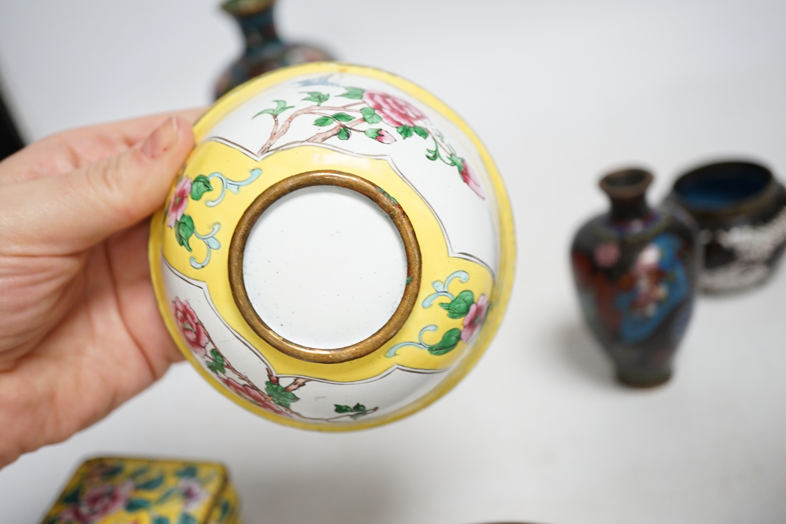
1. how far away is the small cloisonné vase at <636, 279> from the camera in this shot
approx. 49.6 cm
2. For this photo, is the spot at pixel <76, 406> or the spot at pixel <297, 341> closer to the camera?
the spot at pixel <297, 341>
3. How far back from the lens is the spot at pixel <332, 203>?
approx. 34.4 cm
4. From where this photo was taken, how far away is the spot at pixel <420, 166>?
approx. 35.7 cm
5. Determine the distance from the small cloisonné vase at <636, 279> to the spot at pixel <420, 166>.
approx. 17.7 cm
